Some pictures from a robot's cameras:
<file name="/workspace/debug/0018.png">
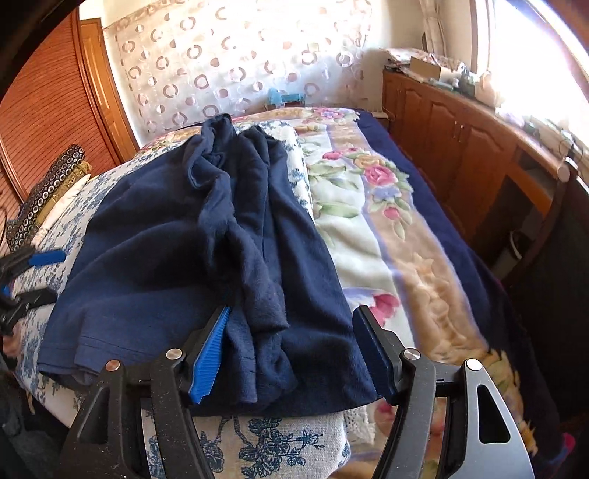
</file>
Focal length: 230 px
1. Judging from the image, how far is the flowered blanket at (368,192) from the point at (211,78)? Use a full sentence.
The flowered blanket at (368,192) and the point at (211,78) are 176.5 cm apart.
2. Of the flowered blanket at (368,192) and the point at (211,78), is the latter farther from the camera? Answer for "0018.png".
yes
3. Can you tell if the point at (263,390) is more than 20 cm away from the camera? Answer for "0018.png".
no
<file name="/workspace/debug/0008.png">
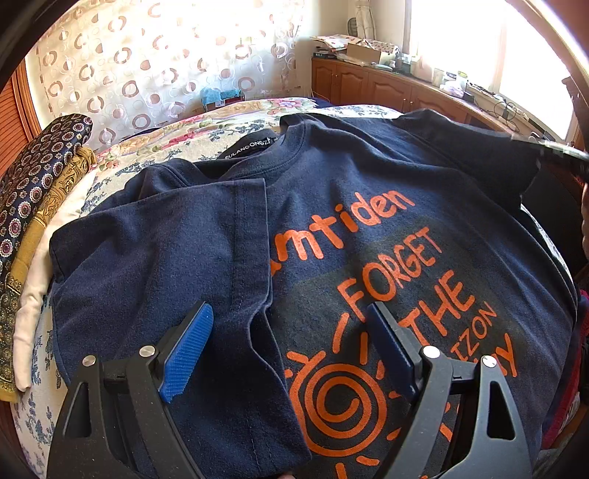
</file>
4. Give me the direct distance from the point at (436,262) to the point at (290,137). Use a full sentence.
The distance separating the point at (436,262) and the point at (290,137) is roughly 15.8 cm.
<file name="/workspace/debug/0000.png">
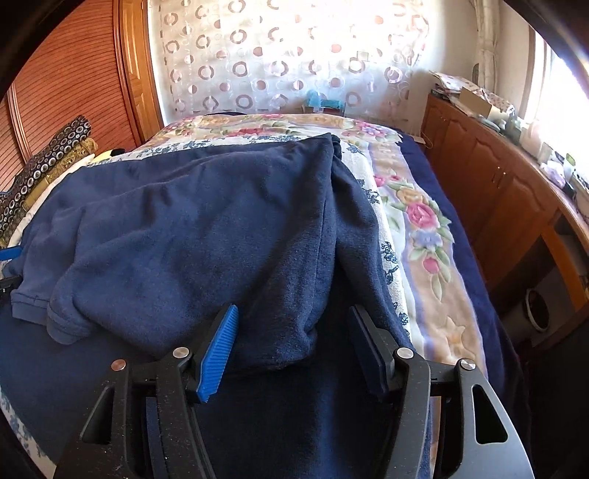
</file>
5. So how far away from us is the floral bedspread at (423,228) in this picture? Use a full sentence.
From the look of it, the floral bedspread at (423,228) is 57.6 cm from the camera.
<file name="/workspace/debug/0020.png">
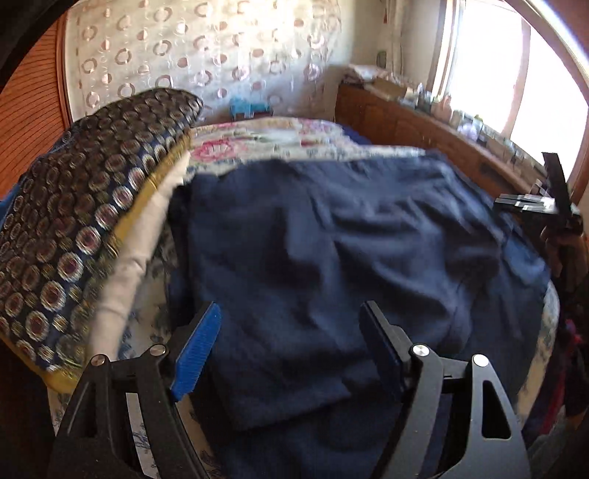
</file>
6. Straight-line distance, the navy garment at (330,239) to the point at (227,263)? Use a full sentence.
Taking depth into account, the navy garment at (330,239) and the point at (227,263) are 7.8 cm apart.
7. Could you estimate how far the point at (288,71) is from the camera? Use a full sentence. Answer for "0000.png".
The estimated depth of the point at (288,71) from the camera is 137.8 cm.
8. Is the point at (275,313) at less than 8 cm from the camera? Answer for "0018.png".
no
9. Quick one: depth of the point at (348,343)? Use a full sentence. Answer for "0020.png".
In camera coordinates, the point at (348,343) has a depth of 12.4 cm.
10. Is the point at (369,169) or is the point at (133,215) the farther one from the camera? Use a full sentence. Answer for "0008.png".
Depth comparison of the point at (369,169) and the point at (133,215): the farther is the point at (369,169).
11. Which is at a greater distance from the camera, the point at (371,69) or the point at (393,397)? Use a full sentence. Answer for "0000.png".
Comparing the point at (393,397) and the point at (371,69), the more distant object is the point at (371,69).
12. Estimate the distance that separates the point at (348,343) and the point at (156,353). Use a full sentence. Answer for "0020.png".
The point at (348,343) and the point at (156,353) sit about 10.3 cm from each other.
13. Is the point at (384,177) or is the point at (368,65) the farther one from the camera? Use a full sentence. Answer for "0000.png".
For the point at (384,177) versus the point at (368,65), the deeper object is the point at (368,65).
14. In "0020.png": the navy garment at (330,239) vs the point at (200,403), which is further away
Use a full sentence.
Seen from the camera, of the navy garment at (330,239) and the point at (200,403) the further one is the navy garment at (330,239).
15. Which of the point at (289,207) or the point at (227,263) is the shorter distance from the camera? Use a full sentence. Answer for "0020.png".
Comparing the point at (289,207) and the point at (227,263), the smaller distance from the camera belongs to the point at (227,263).
